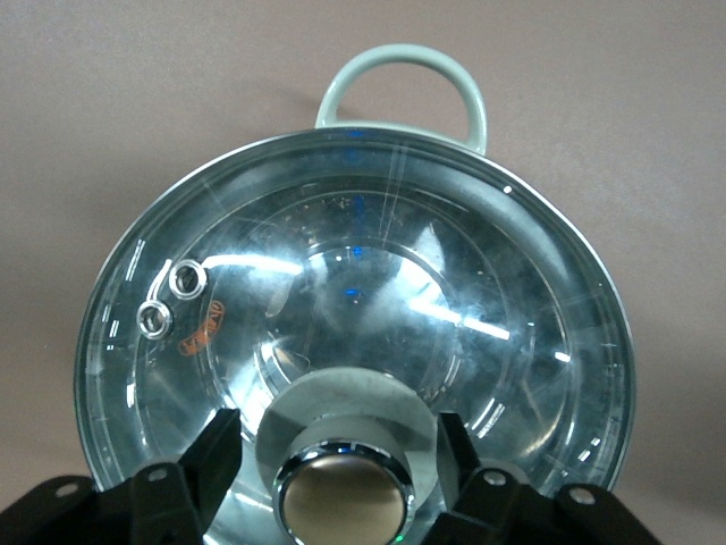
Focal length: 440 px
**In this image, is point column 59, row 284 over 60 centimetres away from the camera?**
No

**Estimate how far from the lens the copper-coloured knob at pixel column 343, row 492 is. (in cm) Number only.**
13.2

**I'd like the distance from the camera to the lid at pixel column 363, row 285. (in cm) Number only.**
19.3

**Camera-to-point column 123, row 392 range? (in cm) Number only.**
18.5

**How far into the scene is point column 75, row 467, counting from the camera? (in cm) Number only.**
34.4

